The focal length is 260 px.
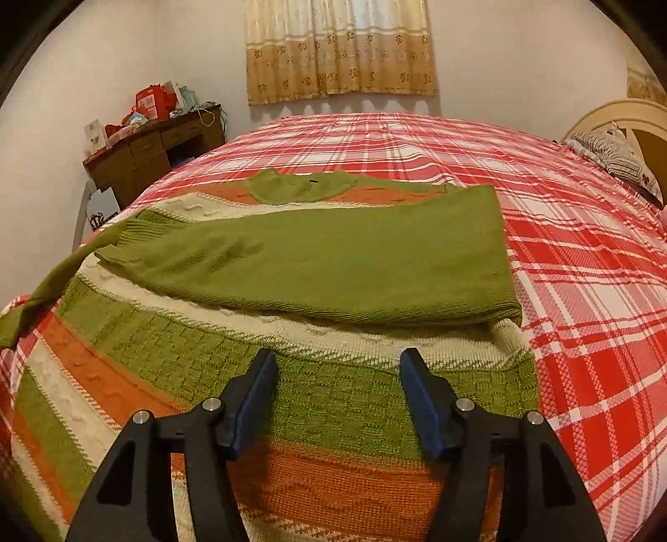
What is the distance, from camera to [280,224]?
21.0 centimetres

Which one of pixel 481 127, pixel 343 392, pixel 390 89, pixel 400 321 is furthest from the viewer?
pixel 390 89

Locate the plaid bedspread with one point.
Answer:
[584,292]

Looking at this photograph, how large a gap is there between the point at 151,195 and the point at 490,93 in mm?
2186

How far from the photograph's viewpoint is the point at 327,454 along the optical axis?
83mm

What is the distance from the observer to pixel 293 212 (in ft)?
0.730

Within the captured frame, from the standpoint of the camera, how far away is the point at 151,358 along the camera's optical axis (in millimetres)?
116

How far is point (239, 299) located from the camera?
14.2cm

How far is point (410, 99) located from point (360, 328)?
6.726 ft

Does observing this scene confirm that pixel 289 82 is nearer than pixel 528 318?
No

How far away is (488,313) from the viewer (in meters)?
0.110

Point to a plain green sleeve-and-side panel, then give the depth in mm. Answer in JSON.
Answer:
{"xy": [334, 267], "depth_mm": 157}

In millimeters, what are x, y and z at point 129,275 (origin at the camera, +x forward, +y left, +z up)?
(172, 181, 10)

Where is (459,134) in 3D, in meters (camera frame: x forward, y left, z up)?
(0.563, -0.342, 0.423)

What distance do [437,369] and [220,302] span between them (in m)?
0.125

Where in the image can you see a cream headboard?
(625, 117)

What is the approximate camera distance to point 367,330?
0.408ft

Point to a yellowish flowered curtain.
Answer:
[339, 46]

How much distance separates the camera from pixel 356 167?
12.88 inches

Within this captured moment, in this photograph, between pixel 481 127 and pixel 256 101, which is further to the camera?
pixel 256 101

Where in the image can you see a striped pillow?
[616,154]

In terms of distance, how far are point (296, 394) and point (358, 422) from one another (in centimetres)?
2.9
